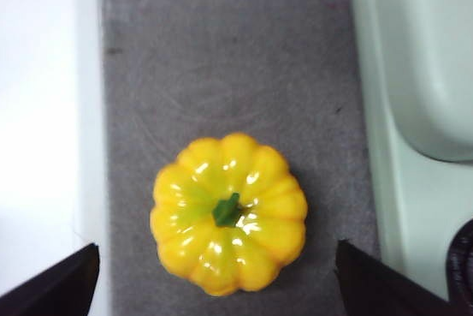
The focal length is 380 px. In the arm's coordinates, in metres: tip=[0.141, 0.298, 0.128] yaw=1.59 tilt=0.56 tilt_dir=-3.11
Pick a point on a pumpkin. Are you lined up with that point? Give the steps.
Pumpkin: pixel (228, 211)
Going straight down, the gripper lands at: (219, 249)
Gap right in the image ≈ 0.003 m
Gap up in the image ≈ 0.016 m
Image right, in the arm's axes = (cos(yaw), sin(yaw)) = (cos(1.59), sin(1.59)) = (-0.019, 1.000)
Image up, in the arm's axes = (-sin(yaw), cos(yaw)) = (-1.000, -0.019)
Move = gap right · image right + gap up · image up = 0.003 · (-0.019, 1.000) + 0.016 · (-1.000, -0.019) = (-0.016, 0.003) m
Goal = tip + move = (0.141, 0.298) + (-0.016, 0.003) = (0.125, 0.301) m
Length of the move = √((-0.016)² + 0.003²) = 0.016 m
Lined up (within 0.02 m)? 0.016 < 0.02, so yes
